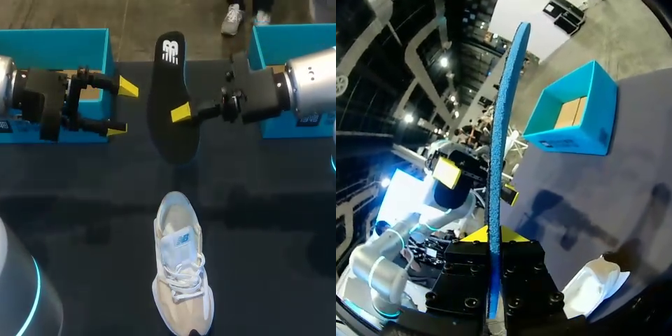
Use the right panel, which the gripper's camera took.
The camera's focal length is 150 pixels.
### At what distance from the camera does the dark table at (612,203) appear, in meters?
~0.285 m.

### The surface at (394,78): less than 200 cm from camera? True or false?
False.

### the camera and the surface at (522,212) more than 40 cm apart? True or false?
True.

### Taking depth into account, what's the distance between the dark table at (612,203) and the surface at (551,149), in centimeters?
~37.9 cm.

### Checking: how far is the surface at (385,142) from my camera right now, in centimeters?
~485.1 cm.

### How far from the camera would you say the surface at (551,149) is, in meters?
~0.621 m.

